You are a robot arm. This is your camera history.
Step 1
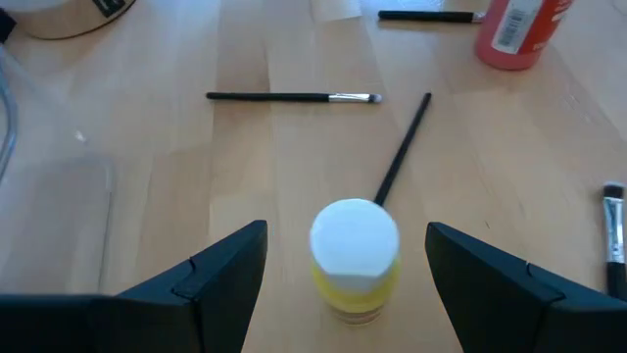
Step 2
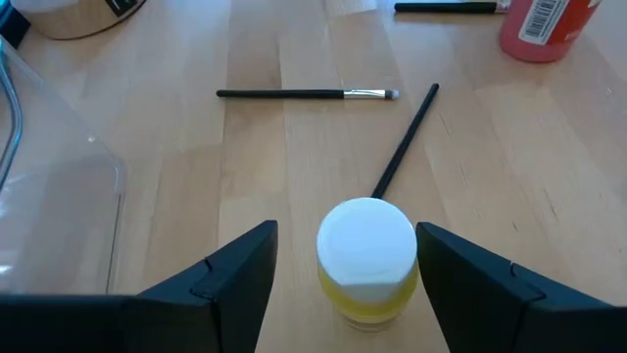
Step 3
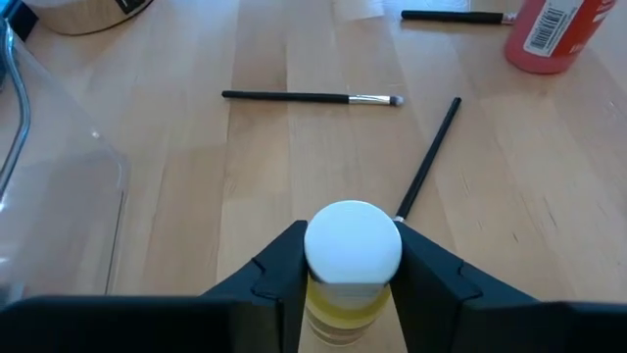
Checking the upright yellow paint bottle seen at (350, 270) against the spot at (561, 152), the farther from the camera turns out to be the spot at (561, 152).
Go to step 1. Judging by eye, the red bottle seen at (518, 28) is 8.6 inches from the camera.
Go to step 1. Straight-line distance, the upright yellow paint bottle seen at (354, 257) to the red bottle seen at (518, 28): 8.7 inches.
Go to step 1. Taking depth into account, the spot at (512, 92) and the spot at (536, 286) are 8.7 inches apart.
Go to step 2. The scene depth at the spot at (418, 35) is 10.4 inches.
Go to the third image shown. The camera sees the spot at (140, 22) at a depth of 13.2 inches.
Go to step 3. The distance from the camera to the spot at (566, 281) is 6.5 inches.
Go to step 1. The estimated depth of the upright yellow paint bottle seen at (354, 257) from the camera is 3.6 inches.
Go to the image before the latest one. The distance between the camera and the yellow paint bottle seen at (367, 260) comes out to 3.3 inches.
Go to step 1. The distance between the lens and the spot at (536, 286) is 2.5 inches.
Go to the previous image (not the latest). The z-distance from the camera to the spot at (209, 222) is 8.1 inches.
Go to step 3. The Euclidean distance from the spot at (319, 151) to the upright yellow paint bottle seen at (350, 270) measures 5.9 inches.
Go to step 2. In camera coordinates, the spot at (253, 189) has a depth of 8.4 inches.
